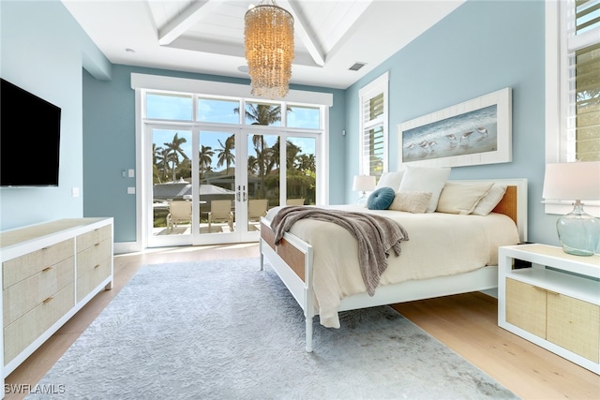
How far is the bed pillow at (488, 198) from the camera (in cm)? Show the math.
Edges: (504, 183), (478, 215)
Actual size ≈ 36.2 cm
Size in pixels = √((504 − 478)² + (215 − 183)²) = 41 px
Focal length ≈ 280 px
Distance from the camera = focal length × actual size / size in pixels = 280 × 36.2 / 41 = 247.2 cm
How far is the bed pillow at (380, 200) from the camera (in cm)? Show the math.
Edges: (367, 198), (394, 198)
Actual size ≈ 28.9 cm
Size in pixels = 394 − 367 = 27 px
Distance from the camera = focal length × actual size / size in pixels = 280 × 28.9 / 27 = 299.7 cm
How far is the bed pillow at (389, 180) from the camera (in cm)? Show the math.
Edges: (376, 188), (403, 171)
Actual size ≈ 40.2 cm
Size in pixels = √((403 − 376)² + (188 − 171)²) = 32 px
Distance from the camera = focal length × actual size / size in pixels = 280 × 40.2 / 32 = 351.8 cm
